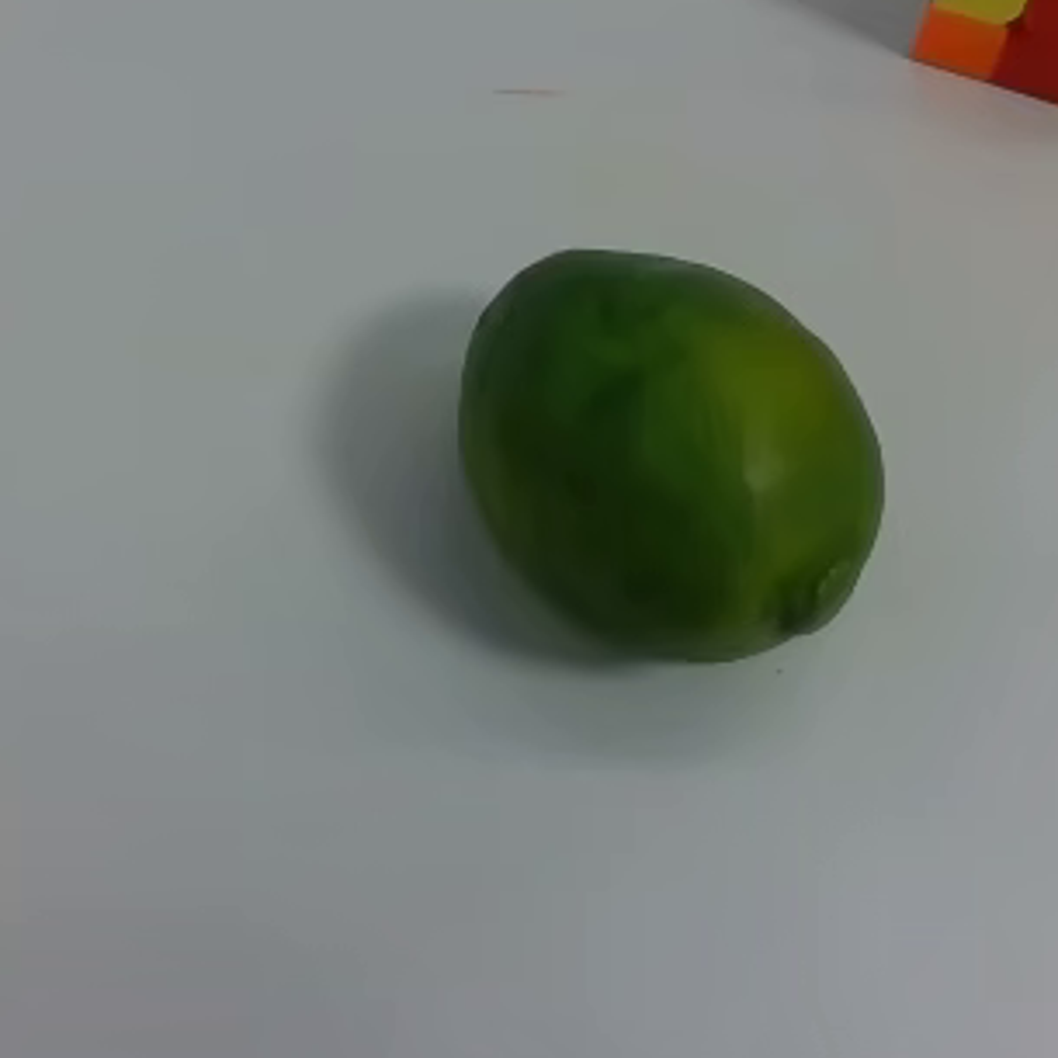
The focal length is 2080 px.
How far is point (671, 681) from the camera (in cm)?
31.6
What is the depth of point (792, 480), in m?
0.280
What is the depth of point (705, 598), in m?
0.281
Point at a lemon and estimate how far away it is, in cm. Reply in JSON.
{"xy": [674, 456], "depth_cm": 28.0}
